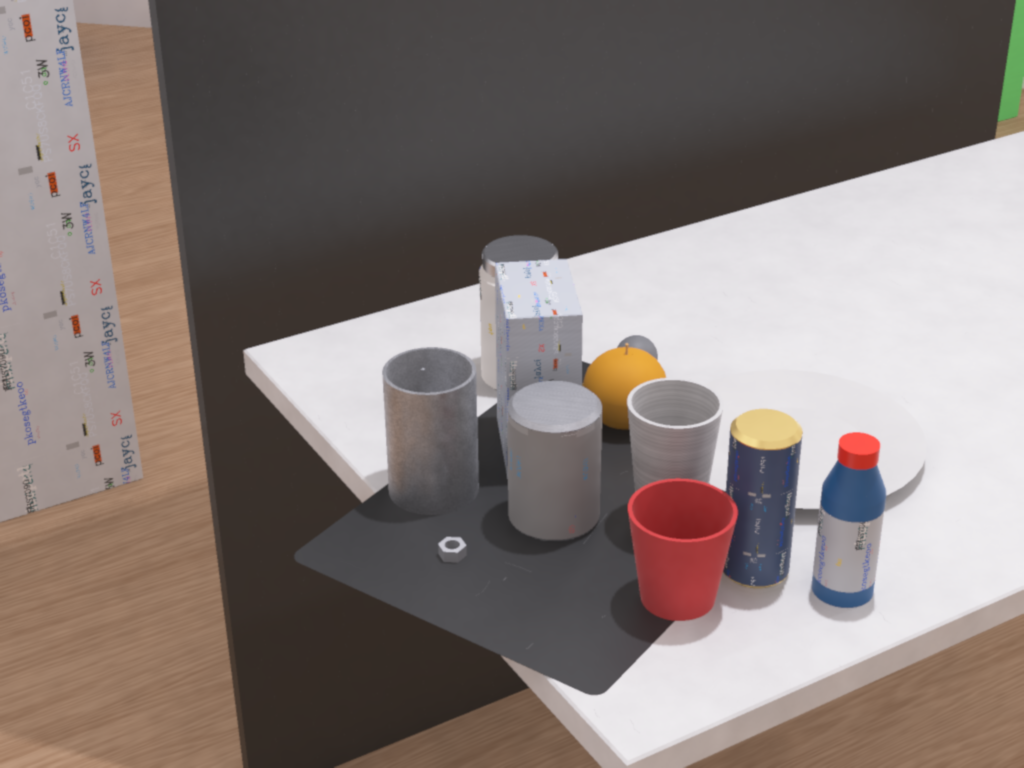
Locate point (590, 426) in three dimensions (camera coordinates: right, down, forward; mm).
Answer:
(60, 33, 1280)

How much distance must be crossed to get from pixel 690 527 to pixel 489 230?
64.1 centimetres

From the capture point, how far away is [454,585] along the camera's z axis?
1280 mm

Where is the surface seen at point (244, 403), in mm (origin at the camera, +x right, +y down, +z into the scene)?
(-282, 21, 1757)

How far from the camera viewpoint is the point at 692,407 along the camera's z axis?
1.33 m

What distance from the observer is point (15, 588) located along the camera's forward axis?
2384 mm

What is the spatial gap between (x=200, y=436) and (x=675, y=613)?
5.314 feet

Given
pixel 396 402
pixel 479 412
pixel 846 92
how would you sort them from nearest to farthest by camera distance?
1. pixel 396 402
2. pixel 479 412
3. pixel 846 92

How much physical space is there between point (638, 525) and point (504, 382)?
221mm

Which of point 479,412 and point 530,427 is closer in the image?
point 530,427

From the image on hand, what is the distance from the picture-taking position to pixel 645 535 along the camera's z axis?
3.942 feet

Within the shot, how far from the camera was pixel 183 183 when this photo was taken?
1606mm

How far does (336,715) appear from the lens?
2.03m

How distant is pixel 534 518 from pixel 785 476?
8.25 inches

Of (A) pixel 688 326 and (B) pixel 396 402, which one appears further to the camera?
(A) pixel 688 326

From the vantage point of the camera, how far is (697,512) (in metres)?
1.26

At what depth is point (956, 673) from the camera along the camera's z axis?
2.21m
